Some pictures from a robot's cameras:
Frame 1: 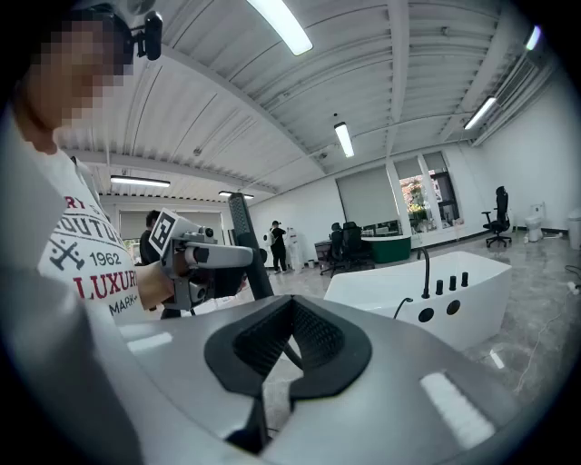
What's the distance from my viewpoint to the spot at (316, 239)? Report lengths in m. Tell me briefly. The depth at the spot at (316, 239) is 4.29 m.
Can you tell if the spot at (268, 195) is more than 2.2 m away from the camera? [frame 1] Yes
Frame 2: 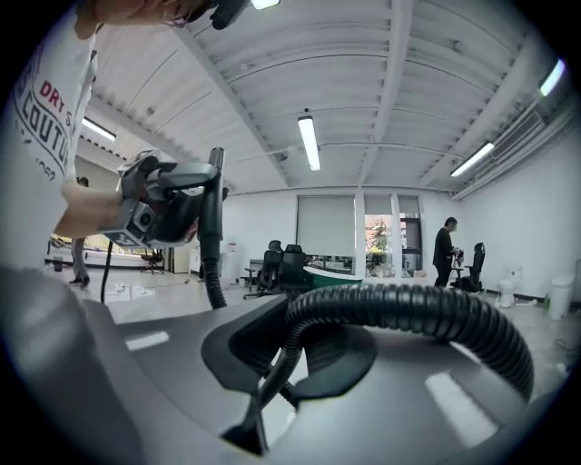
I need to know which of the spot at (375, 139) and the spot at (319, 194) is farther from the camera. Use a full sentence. Between the spot at (375, 139) and the spot at (319, 194), the one lying at greater depth is the spot at (319, 194).
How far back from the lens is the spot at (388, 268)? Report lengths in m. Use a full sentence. From the lens, the spot at (388, 268) is about 2.83 m away.
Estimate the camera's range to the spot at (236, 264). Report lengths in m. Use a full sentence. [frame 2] Judging by eye, the spot at (236, 264) is 3.51 m from the camera.
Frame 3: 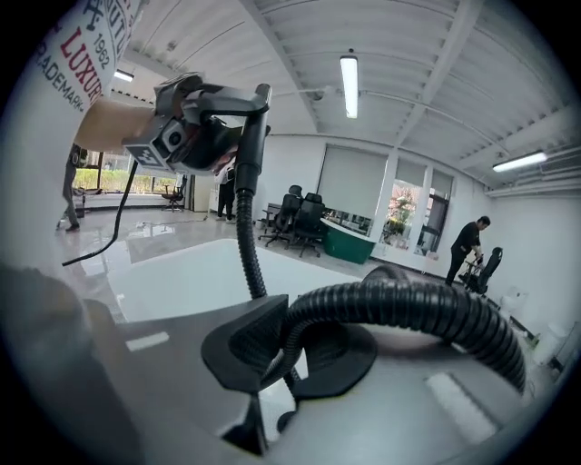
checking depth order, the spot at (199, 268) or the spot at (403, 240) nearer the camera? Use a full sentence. Looking at the spot at (199, 268) and the spot at (403, 240), the camera sits closer to the spot at (199, 268).
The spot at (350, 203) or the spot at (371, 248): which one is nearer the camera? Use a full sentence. Comparing how far the spot at (350, 203) and the spot at (371, 248) are from the camera, the nearer is the spot at (371, 248).
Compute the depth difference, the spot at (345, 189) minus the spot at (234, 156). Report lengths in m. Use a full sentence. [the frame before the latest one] The camera's distance to the spot at (345, 189) is greater than its distance to the spot at (234, 156) by 0.80 m.
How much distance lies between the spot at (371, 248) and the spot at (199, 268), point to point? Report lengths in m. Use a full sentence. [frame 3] Taking depth into account, the spot at (371, 248) and the spot at (199, 268) are 2.65 m apart.
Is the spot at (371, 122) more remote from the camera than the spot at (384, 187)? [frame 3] No
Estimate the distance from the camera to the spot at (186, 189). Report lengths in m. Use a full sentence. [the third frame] From the lens, the spot at (186, 189) is about 3.54 m away.
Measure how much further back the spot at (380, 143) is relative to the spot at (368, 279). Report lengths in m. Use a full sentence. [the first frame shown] Behind the spot at (368, 279), at a greater camera distance, sits the spot at (380, 143), by 1.46 m.
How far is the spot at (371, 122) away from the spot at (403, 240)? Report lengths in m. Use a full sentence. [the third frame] In the real scene, the spot at (371, 122) and the spot at (403, 240) are separated by 2.67 m, point to point.
